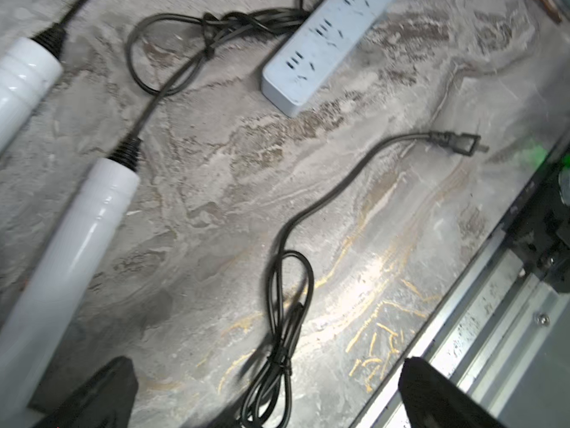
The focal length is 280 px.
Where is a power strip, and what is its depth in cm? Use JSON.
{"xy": [309, 57], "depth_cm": 24.7}
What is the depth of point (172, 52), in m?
0.26
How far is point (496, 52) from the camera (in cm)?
30.2
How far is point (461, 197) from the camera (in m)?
0.27
